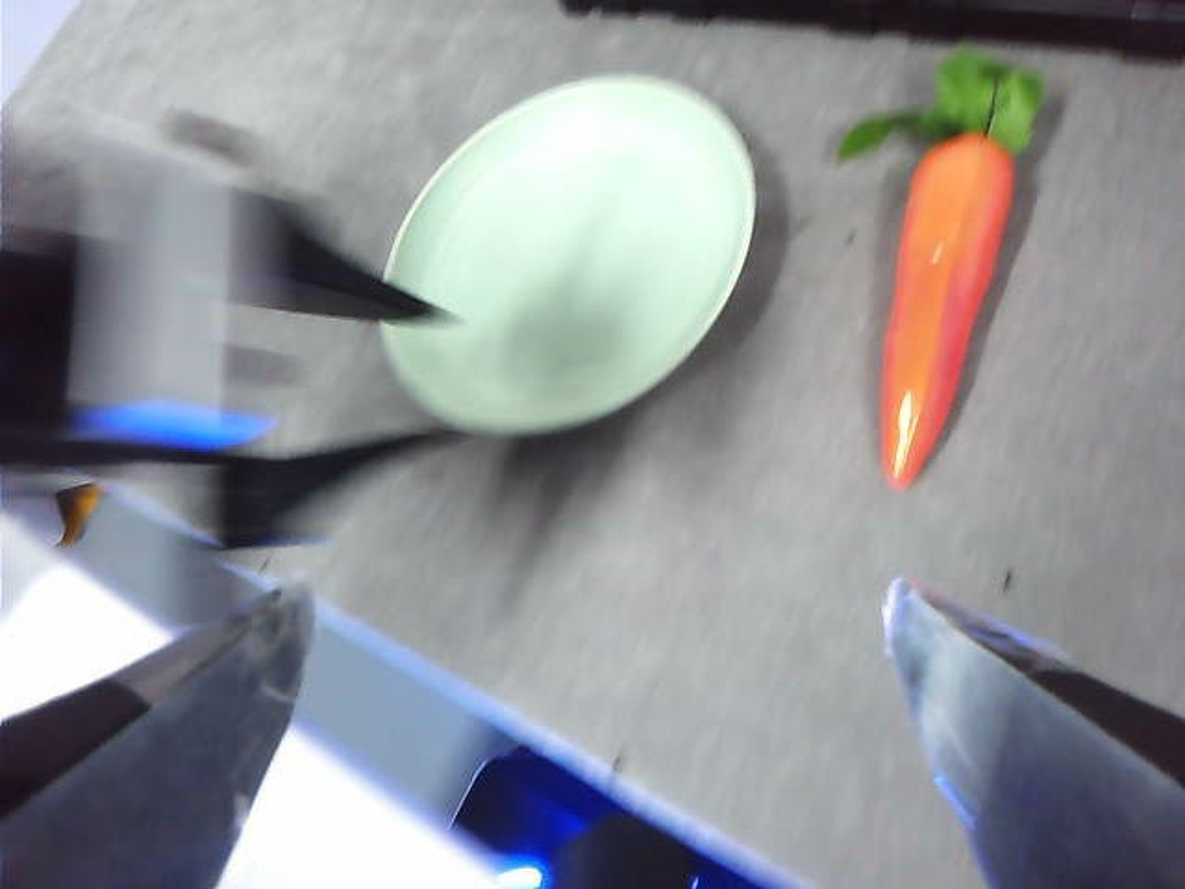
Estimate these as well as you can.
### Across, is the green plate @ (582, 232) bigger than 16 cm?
yep

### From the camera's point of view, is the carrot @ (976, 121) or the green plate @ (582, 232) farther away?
green plate

